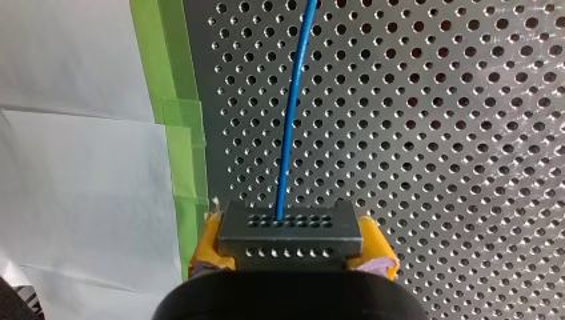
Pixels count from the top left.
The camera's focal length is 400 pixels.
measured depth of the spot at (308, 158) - 38 cm
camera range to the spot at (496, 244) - 38 cm
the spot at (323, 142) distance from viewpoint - 37 cm
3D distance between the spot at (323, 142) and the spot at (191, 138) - 13 cm
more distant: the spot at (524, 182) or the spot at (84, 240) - the spot at (84, 240)
